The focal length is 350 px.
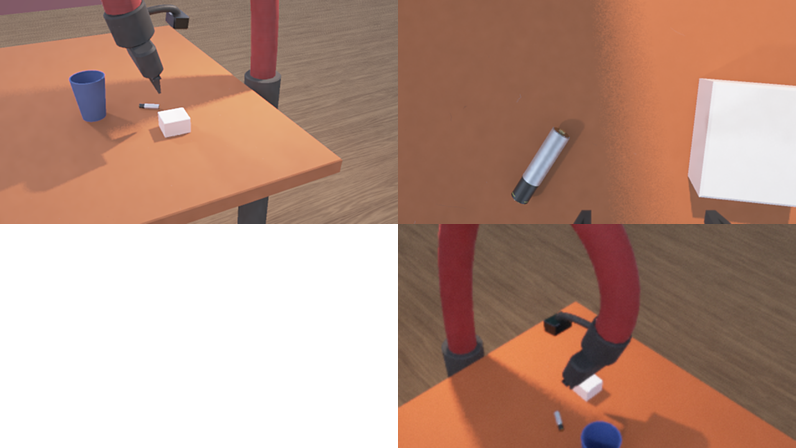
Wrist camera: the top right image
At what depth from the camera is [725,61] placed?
178 millimetres

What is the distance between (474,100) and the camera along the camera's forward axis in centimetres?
19.3

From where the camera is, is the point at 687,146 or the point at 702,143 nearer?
the point at 702,143

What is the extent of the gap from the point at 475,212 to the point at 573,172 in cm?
6.3

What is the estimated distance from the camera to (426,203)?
20.4 centimetres

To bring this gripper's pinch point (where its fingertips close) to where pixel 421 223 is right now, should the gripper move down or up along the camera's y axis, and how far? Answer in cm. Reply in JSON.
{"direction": "down", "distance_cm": 3.0}

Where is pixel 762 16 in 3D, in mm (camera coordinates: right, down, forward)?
(82, -47, 174)

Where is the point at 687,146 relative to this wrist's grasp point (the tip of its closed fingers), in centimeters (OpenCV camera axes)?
(3.0, -1.7, 6.8)

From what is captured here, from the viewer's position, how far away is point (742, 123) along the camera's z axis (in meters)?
0.150

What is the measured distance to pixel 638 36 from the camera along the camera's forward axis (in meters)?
0.180

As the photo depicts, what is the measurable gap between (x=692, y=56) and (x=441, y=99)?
0.136 m

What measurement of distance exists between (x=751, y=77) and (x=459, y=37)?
153 millimetres

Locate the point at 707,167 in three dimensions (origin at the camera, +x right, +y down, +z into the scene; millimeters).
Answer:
(48, 24, 154)

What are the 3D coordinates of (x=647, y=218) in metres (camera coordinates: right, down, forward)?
(0.027, 0.058, 0.194)

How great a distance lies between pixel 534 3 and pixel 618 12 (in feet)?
0.142

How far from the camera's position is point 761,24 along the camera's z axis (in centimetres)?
17.5

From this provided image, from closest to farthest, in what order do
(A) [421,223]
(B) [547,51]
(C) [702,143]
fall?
(C) [702,143] < (B) [547,51] < (A) [421,223]

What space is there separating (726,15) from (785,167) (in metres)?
0.077

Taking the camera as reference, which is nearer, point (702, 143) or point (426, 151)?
point (702, 143)

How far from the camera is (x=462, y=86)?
0.192m

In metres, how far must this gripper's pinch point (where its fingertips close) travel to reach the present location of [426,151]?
0.140

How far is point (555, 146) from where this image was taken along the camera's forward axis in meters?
0.182

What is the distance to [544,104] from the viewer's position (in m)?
0.190

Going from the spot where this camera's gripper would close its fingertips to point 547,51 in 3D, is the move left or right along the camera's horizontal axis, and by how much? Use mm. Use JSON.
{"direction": "left", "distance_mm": 43}

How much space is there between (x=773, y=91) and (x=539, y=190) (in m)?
0.127

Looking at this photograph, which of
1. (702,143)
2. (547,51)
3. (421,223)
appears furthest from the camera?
(421,223)

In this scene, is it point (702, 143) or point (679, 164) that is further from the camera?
point (679, 164)
